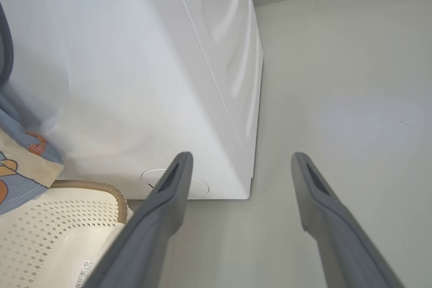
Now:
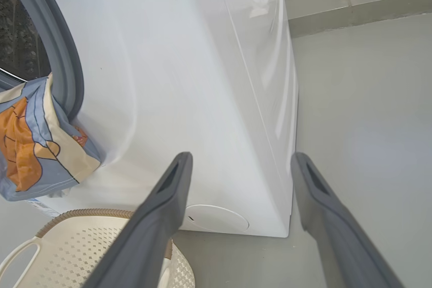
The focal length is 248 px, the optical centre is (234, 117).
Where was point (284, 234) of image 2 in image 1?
[245, 196]
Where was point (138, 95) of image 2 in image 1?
[67, 45]
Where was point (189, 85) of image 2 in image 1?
[120, 29]
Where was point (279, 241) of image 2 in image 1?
[240, 203]
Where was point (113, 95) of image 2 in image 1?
[44, 49]
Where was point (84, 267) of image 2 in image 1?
[43, 243]
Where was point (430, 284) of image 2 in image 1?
[380, 233]
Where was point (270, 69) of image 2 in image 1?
[224, 27]
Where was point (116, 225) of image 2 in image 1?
[72, 197]
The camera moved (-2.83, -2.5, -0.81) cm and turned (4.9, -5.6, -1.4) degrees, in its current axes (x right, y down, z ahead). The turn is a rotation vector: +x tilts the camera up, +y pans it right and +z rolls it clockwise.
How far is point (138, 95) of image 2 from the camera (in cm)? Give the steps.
Same point in image 1: (67, 45)
Lens distortion: small
Corrected for the turn = (67, 45) rotated by (-4.9, 5.6, 1.4) degrees = (104, 67)
Shift in x = 104 - 138 = -34 px
Pixels from centre = 104 - 234 = -130 px
Depth = (focal length * move right - pixels from centre * move ahead) / shift = (248 * (-2.83) - (-130) * (-0.81)) / (-34) = (-701.84 - 105.3) / (-34) = -807.14 / (-34) = 23.7 cm
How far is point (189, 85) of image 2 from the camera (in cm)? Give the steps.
Same point in image 1: (120, 29)
Lens distortion: small
Corrected for the turn = (120, 29) rotated by (-4.9, 5.6, 1.4) degrees = (152, 53)
Shift in x = 152 - 189 = -37 px
Pixels from centre = 152 - 234 = -82 px
Depth = (focal length * move right - pixels from centre * move ahead) / shift = (248 * (-2.83) - (-82) * (-0.81)) / (-37) = (-701.84 - 66.42) / (-37) = -768.26 / (-37) = 20.8 cm
